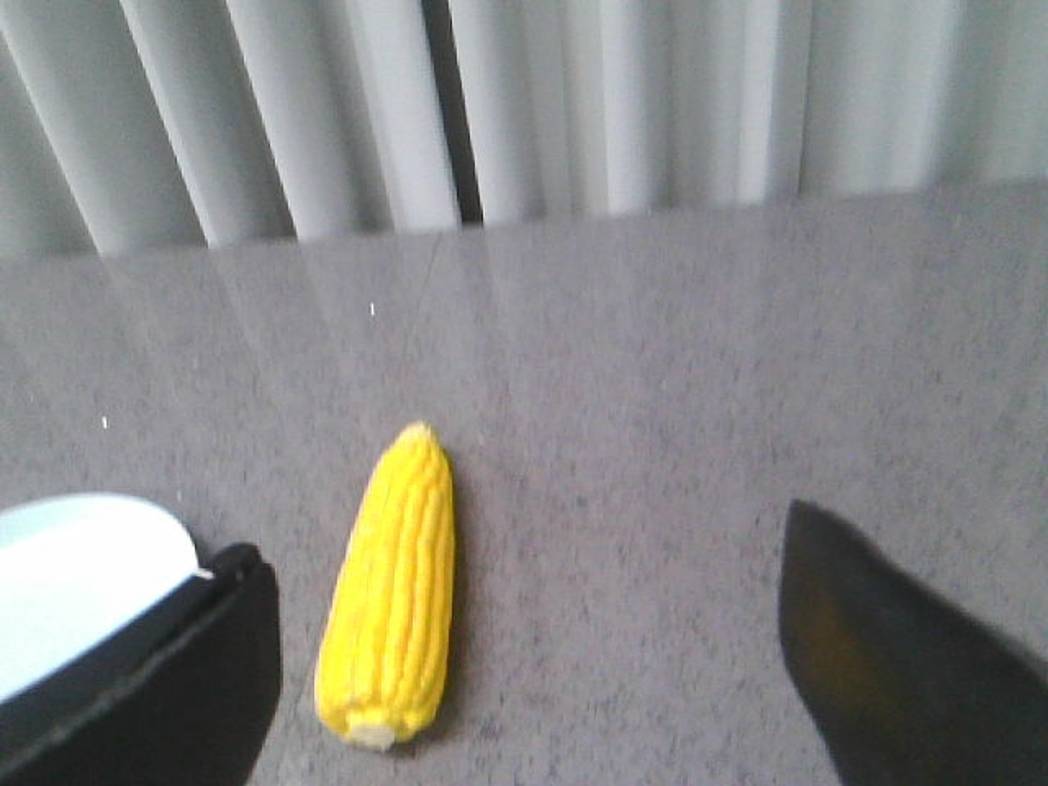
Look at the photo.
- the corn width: 0.049 m.
